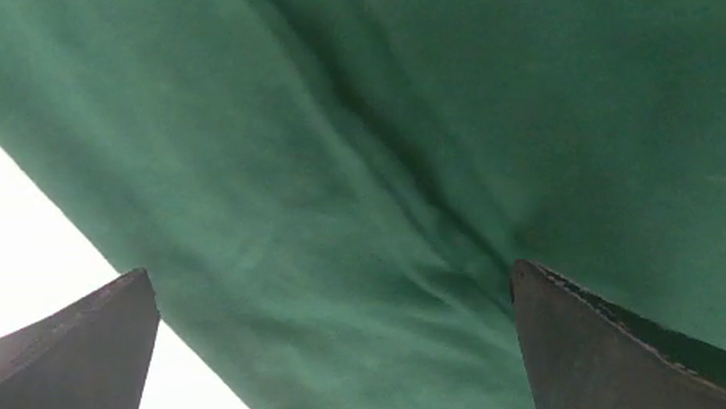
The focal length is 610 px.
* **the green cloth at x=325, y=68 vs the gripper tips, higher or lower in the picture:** higher
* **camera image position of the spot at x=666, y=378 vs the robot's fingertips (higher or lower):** lower
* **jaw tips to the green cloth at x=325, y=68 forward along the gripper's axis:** 0.047m
